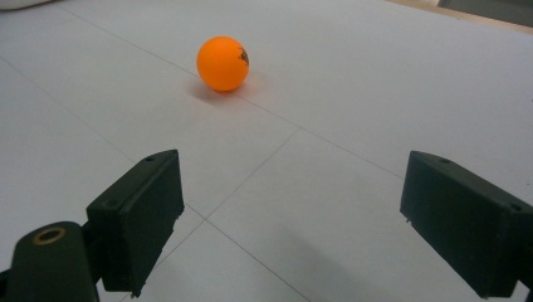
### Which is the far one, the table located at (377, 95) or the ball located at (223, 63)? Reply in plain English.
Looking at the table located at (377, 95) and the ball located at (223, 63), the one further back is the table.

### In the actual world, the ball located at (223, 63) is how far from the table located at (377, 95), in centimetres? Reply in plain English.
The table located at (377, 95) lies at a distance from the ball located at (223, 63) of about 12.7 cm.

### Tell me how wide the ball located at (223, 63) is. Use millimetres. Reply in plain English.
The ball located at (223, 63) has a width of 38 mm.

